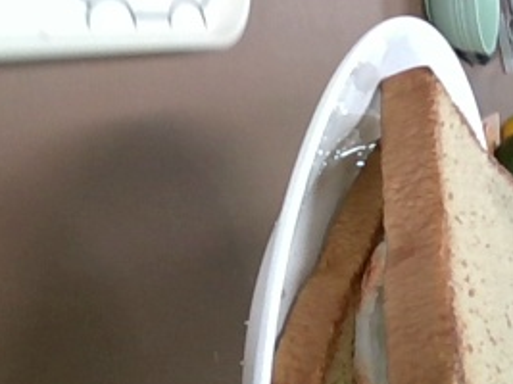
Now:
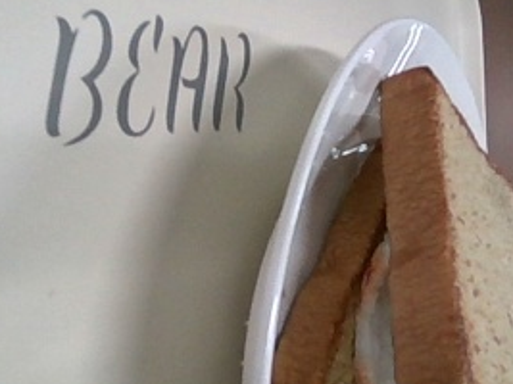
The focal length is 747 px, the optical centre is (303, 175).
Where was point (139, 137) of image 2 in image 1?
out of view
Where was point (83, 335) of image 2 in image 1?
out of view
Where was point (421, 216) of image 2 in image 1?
moved
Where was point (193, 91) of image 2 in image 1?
out of view
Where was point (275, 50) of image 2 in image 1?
out of view
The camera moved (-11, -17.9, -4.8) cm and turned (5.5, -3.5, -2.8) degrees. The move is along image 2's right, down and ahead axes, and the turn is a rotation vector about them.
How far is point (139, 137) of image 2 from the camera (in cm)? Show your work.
Same point in image 1: out of view, so can't triangulate
Depth ≈ 18.4 cm
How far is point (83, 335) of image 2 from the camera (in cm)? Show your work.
Same point in image 1: out of view, so can't triangulate
Depth ≈ 16.7 cm
